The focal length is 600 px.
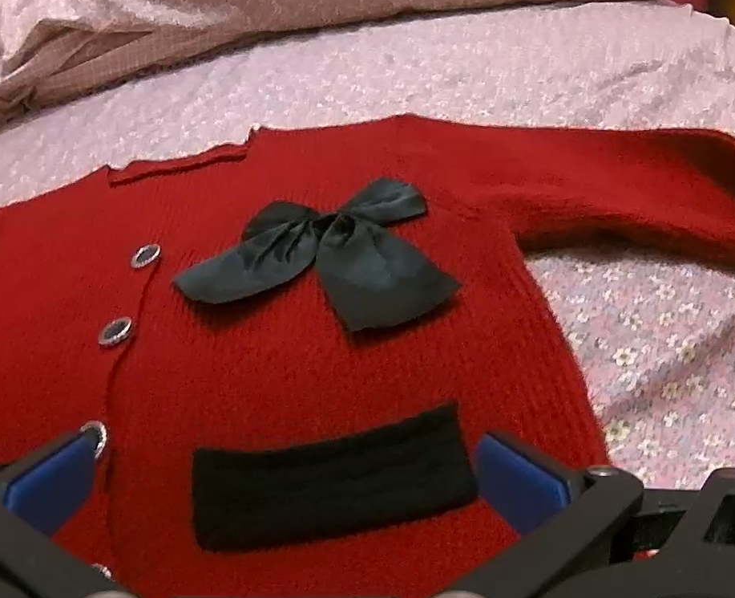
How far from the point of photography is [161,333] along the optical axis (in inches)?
11.76

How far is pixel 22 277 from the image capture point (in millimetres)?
357

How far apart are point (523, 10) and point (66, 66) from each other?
633 millimetres

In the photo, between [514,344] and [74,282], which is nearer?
[514,344]

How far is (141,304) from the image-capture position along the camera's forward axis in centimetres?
31.8

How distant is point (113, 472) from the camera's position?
244mm

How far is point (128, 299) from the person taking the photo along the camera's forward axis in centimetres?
32.4

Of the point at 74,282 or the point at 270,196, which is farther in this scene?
the point at 270,196

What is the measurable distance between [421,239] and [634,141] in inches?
7.01

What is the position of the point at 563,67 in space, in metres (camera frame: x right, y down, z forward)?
(0.207, -0.235, 0.561)

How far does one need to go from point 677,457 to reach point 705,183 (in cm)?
21.0

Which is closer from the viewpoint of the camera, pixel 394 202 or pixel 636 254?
pixel 636 254

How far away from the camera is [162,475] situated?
0.797 ft

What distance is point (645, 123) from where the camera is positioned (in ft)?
1.420

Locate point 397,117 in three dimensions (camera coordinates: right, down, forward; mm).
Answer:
(26, -140, 451)

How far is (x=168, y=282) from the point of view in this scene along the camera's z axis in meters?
0.335

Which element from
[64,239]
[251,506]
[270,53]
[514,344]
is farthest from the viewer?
[270,53]

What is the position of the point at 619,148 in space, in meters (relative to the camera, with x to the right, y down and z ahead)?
(0.176, -0.101, 0.377)

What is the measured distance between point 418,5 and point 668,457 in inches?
27.78

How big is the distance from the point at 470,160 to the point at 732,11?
204.8cm

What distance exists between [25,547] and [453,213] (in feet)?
1.012

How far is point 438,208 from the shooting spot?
35.0 cm

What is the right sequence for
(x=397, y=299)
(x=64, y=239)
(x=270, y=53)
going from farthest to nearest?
(x=270, y=53), (x=64, y=239), (x=397, y=299)
